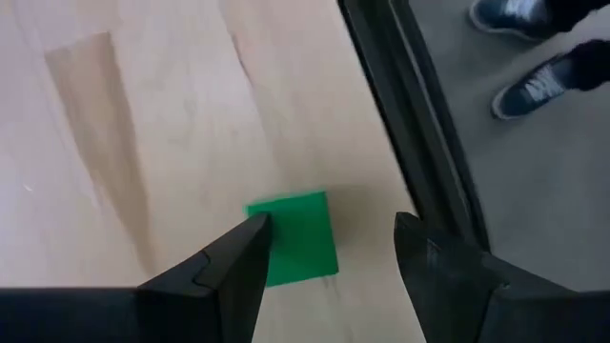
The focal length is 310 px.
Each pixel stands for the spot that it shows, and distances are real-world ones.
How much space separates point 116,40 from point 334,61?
0.10 metres

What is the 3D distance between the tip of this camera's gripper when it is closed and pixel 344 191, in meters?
0.03

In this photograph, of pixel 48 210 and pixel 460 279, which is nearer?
pixel 460 279

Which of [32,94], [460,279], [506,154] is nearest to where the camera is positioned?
[460,279]

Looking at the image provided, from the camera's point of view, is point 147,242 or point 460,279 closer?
point 460,279

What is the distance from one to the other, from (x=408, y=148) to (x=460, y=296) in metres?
0.08

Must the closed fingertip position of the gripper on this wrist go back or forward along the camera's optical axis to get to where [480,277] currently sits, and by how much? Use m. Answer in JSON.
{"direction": "back", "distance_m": 0.047}

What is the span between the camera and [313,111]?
0.14 m

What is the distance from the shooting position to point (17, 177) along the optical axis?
136mm

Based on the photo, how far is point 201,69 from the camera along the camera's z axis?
139 mm

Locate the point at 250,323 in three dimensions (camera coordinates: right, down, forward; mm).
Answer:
(-15, 40, 82)

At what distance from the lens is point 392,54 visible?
14.1 cm

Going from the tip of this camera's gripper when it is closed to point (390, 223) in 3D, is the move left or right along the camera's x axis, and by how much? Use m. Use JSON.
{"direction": "right", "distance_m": 0.028}

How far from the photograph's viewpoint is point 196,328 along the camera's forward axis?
0.163 feet

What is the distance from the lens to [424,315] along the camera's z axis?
0.279 ft

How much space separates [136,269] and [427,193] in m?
0.14

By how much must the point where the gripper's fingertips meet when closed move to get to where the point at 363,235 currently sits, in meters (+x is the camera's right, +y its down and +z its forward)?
(0.016, 0.009, 0.032)

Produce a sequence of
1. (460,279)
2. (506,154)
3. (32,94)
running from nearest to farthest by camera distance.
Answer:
(460,279), (32,94), (506,154)

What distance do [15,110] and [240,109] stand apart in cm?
10.0

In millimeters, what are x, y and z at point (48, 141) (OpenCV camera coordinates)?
(-116, -15, 136)

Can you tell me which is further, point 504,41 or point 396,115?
point 504,41

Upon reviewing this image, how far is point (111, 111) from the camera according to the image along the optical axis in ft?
0.45

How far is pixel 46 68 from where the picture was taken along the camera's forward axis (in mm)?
136

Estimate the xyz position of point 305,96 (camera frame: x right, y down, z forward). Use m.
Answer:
(-0.001, -0.035, 0.140)

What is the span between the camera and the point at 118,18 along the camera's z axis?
13.7 cm

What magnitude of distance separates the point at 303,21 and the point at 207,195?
91 millimetres
